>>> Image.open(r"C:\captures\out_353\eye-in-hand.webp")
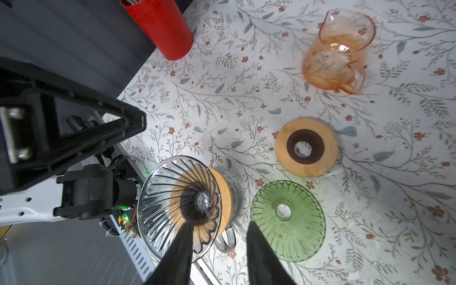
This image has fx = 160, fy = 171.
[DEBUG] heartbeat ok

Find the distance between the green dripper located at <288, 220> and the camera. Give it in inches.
10.9
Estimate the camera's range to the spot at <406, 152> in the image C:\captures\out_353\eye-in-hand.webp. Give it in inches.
10.1
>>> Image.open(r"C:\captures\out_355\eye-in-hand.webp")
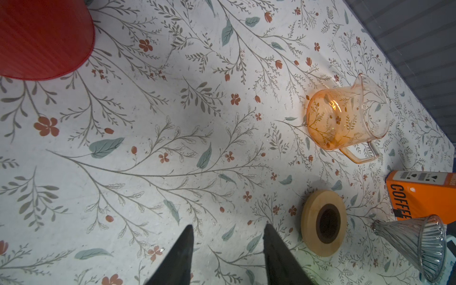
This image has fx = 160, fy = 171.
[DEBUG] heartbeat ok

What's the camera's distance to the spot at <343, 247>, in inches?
12.6
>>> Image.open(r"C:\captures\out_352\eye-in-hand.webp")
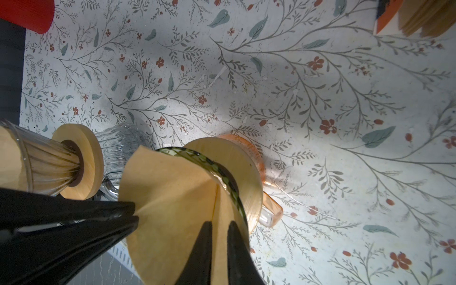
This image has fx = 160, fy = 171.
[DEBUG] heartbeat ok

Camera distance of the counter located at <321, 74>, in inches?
7.9
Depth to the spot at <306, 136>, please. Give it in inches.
8.3
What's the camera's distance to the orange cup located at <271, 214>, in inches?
6.6
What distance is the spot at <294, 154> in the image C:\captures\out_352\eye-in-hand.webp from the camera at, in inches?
8.5
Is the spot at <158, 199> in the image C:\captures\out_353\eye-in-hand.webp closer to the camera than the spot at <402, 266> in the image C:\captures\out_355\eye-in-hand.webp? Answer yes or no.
yes
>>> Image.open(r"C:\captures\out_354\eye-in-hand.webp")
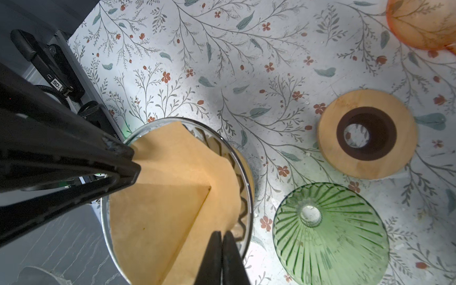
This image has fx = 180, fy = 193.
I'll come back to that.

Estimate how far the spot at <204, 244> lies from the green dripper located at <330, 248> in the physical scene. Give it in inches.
7.5
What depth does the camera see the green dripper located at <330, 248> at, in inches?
9.1
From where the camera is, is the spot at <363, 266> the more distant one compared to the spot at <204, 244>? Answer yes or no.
yes
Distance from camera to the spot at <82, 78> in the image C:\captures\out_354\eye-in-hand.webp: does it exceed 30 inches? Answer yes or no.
no
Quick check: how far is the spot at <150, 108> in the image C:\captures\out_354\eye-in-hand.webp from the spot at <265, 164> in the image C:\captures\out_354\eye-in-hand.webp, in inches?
8.6
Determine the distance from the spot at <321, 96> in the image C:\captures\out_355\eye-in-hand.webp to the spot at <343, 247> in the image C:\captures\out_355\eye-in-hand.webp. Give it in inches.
11.1
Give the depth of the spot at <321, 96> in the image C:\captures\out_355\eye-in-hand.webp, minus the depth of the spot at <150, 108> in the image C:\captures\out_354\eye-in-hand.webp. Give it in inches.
-1.8
